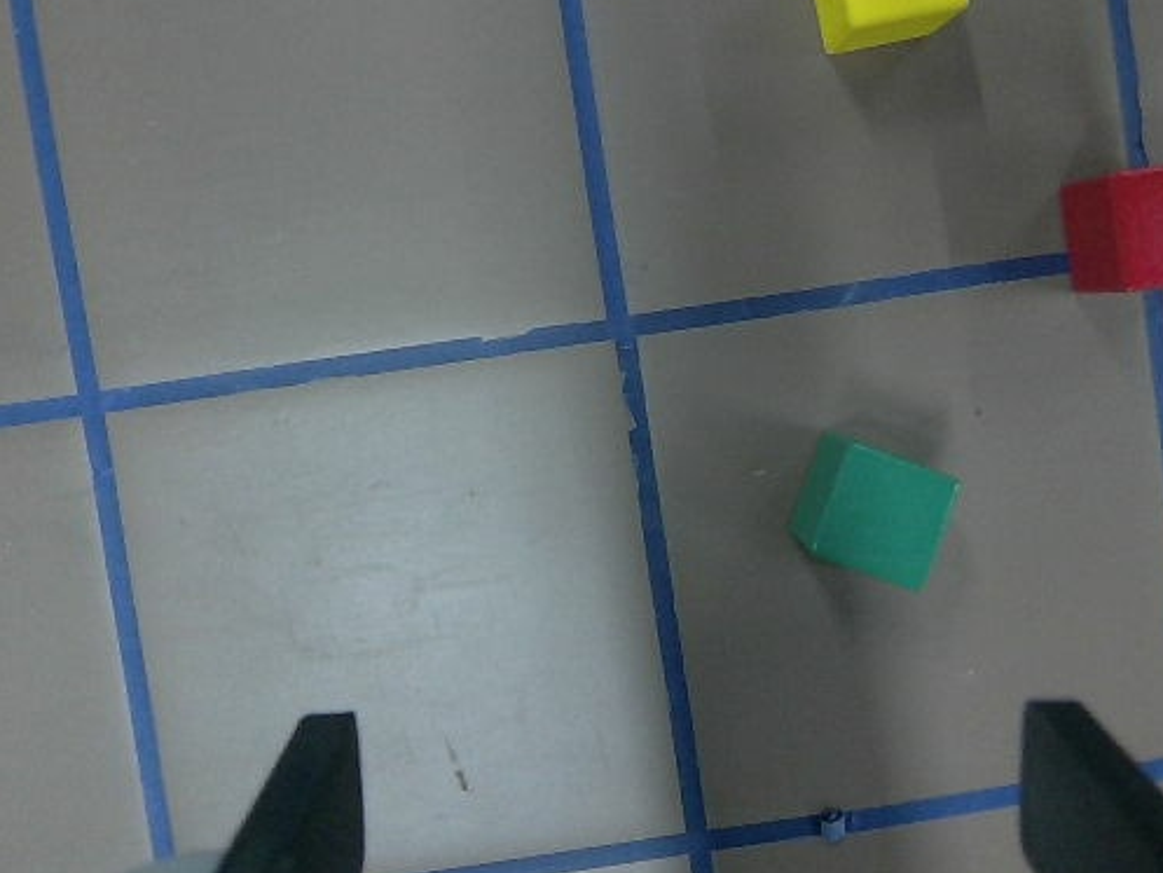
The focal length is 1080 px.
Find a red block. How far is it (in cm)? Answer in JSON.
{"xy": [1145, 230], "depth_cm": 44.3}
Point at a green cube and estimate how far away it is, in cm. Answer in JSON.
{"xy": [876, 511], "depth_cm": 44.0}
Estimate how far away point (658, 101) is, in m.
0.486
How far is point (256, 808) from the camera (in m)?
0.120
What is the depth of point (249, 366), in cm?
48.7
